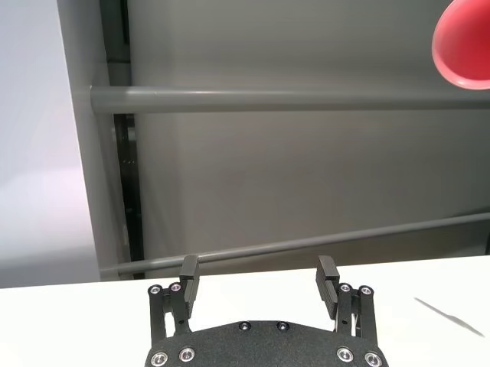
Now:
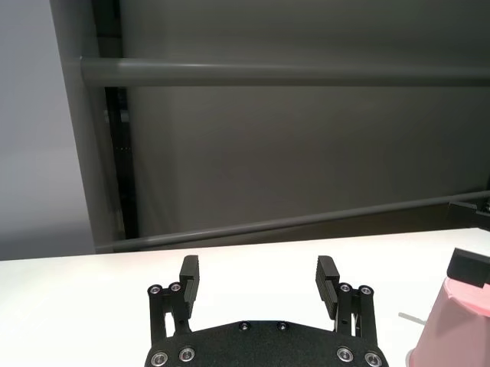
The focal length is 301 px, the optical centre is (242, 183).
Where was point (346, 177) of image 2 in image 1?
[351, 199]
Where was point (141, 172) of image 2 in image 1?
[147, 193]
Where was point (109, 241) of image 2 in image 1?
[114, 263]
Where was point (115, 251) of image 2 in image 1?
[119, 274]
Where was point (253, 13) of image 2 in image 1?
[258, 40]
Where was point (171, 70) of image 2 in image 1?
[177, 97]
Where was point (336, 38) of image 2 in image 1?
[339, 63]
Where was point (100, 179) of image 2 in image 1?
[106, 202]
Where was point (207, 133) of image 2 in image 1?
[213, 155]
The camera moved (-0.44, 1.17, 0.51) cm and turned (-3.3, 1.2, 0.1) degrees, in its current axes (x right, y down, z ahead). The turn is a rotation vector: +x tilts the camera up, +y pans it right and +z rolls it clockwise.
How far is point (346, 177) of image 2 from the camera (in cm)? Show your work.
Match in image 1: (351, 199)
Lens distortion: small
Corrected for the turn = (351, 199) rotated by (3.3, -1.2, -0.1) degrees = (344, 181)
Shift in y = 181 - 177 = 4 px, too small to triangulate
Depth by eye ≈ 98.0 cm
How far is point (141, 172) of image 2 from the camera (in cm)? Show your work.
Match in image 1: (147, 193)
Lens distortion: small
Corrected for the turn = (147, 193) rotated by (3.3, -1.2, -0.1) degrees = (140, 176)
Shift in y = 176 - 172 = 4 px, too small to triangulate
Depth by eye ≈ 81.2 cm
